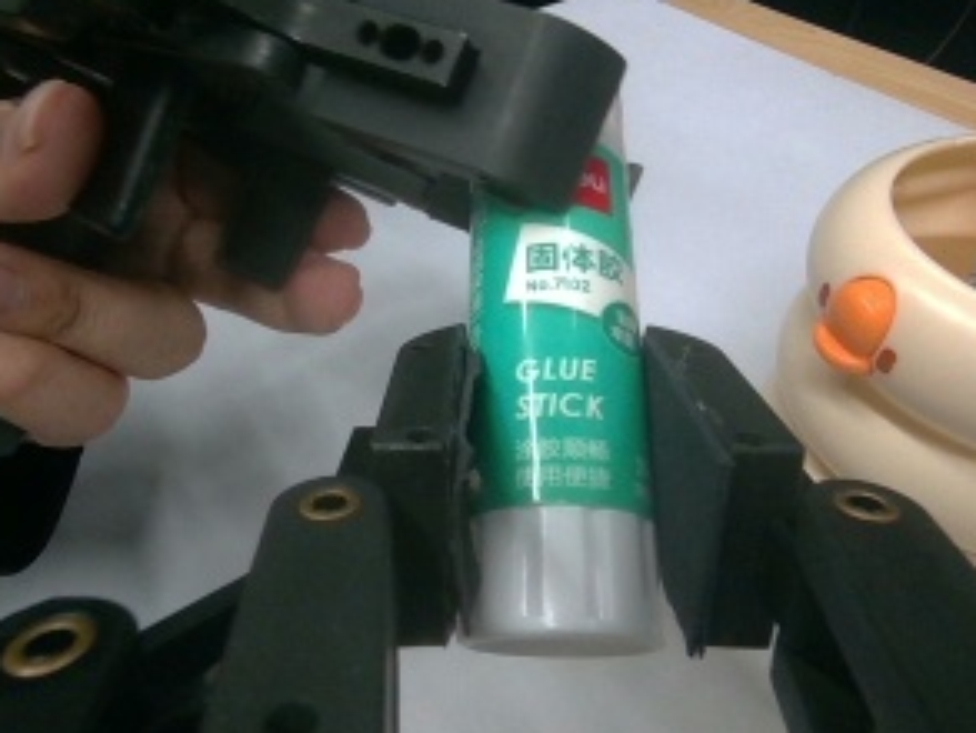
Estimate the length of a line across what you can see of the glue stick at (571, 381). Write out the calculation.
Real size: about 1.8 cm
Opposite edges: (481, 381), (641, 381)
Size in pixels = 641 - 481 = 160 px
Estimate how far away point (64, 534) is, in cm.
22.9
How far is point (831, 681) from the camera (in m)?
0.064
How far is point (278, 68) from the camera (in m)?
0.100
